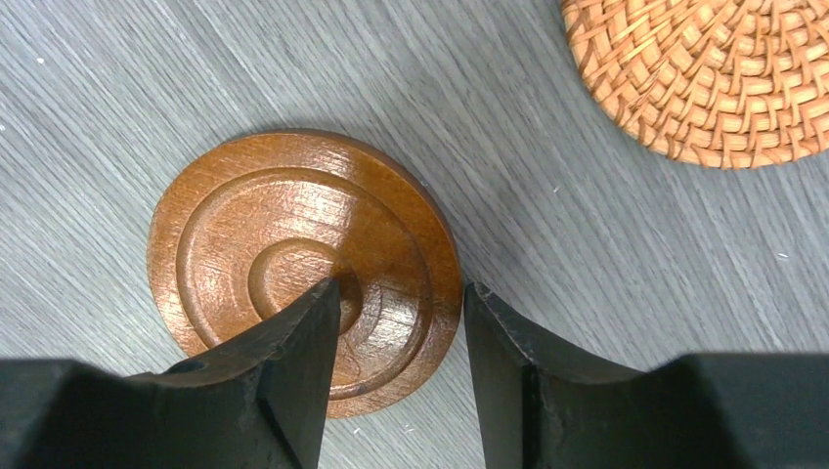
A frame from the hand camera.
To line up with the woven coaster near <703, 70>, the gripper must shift right.
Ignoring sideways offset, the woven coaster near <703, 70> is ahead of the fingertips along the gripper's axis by 27mm.
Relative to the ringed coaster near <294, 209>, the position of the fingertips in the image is lower.
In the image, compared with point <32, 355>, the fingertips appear higher.
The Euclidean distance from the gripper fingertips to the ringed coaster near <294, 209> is 46mm.
